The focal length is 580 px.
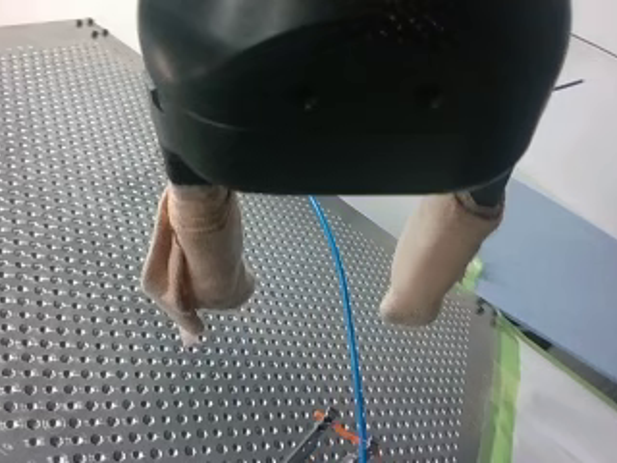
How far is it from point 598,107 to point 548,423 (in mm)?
776

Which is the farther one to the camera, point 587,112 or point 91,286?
point 587,112

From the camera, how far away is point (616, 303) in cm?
110.8

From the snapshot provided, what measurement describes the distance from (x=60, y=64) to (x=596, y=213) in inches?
45.42

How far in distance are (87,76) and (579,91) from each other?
994 millimetres

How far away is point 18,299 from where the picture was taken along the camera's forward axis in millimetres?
470

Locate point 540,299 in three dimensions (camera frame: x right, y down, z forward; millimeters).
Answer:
(396, 117, 1014)

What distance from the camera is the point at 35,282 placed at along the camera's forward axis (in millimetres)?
490

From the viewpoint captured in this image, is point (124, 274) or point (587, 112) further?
point (587, 112)

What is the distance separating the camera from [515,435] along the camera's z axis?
2.329 ft

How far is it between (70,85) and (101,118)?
0.233 feet

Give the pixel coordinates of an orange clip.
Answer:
(348, 433)

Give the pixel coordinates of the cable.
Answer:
[348, 319]

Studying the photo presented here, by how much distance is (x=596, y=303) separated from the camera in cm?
107.9

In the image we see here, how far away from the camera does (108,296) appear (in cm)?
52.4

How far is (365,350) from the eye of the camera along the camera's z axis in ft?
2.212

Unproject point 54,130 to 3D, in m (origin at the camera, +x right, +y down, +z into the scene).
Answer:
(-0.294, -0.117, 0.675)

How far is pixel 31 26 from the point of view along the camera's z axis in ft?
2.750

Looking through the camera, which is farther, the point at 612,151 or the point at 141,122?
the point at 612,151
